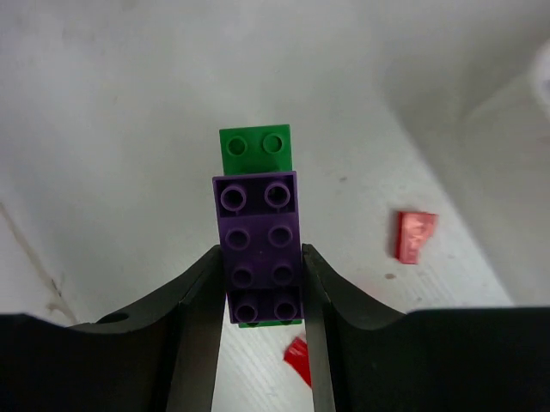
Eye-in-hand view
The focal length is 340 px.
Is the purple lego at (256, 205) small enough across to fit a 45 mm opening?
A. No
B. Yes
B.
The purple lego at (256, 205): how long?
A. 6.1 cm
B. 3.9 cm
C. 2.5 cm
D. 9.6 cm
A.
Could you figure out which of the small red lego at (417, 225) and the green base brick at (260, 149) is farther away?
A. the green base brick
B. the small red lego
B.
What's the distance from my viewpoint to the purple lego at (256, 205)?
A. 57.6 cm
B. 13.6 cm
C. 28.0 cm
B.
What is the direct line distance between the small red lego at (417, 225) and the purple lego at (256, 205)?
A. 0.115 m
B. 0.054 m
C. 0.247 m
A.
